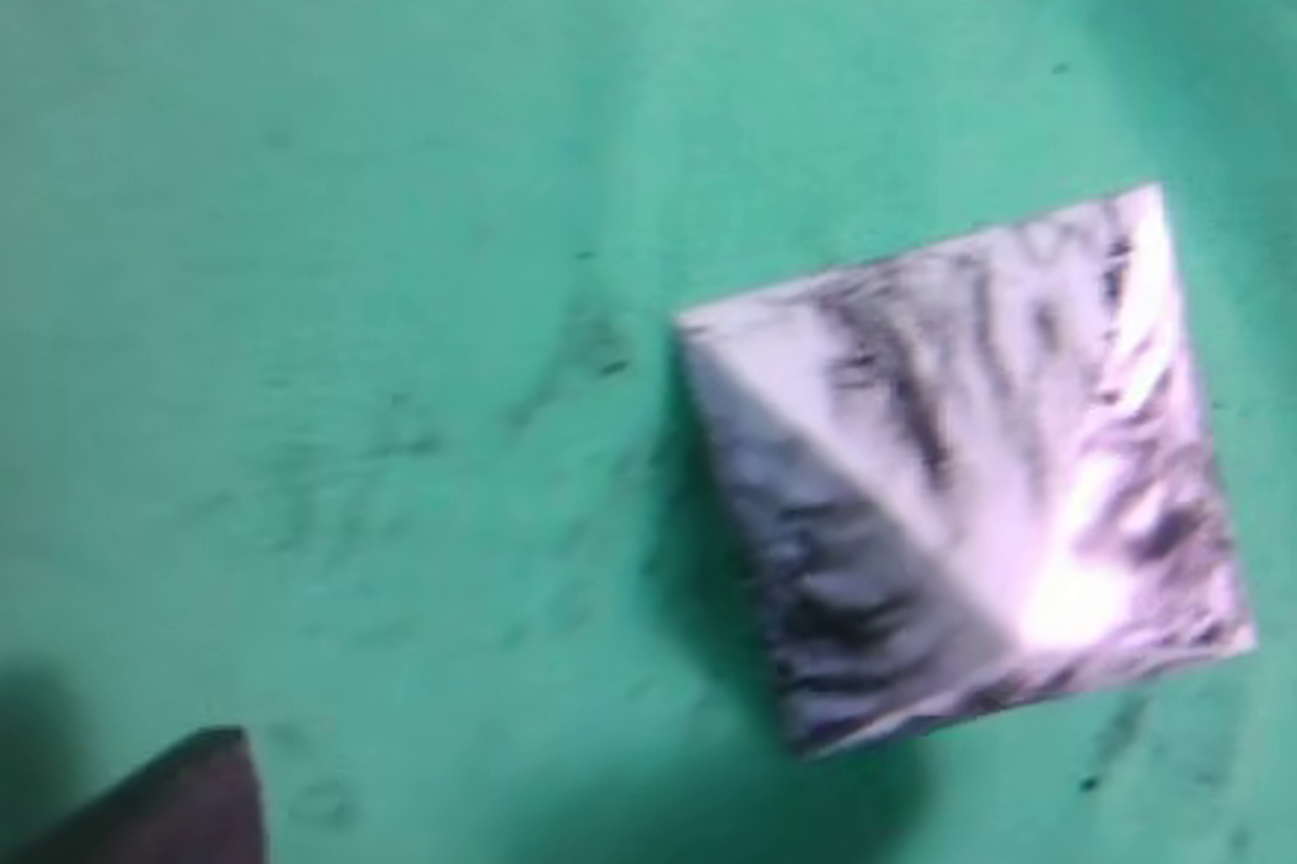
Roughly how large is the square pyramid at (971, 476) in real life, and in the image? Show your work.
Physical span ≈ 5.9 cm
Edge pixels: (739, 537), (1204, 417)
Apparent span = √((1204 - 739)² + (537 - 417)²) = 480 px
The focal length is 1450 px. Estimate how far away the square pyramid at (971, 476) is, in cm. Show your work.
Depth = focal length · physical span / apparent span = 1450 · 5.9 / 480 = 17.8 cm
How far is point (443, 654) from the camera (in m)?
0.19
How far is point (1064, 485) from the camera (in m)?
0.18
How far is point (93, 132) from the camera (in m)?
0.18
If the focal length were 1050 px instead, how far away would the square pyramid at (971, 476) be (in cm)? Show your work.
Depth = focal length · physical span / apparent span = 1050 · 5.9 / 480 = 12.9 cm
